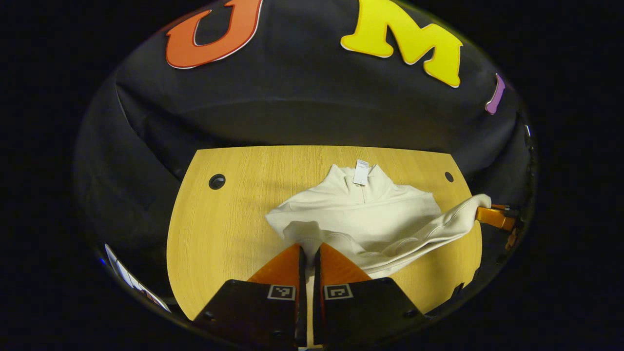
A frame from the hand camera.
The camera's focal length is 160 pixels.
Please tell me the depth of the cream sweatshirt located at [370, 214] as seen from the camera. 31 centimeters.
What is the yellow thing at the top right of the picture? It is a big yellow letter M.
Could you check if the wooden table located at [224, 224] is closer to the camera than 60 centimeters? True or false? True.
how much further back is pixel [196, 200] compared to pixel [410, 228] 4 centimeters.
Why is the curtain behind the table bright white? It isn't white; it's black.
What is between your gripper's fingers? Part of a cream garment
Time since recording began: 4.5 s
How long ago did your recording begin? 4.5 seconds ago
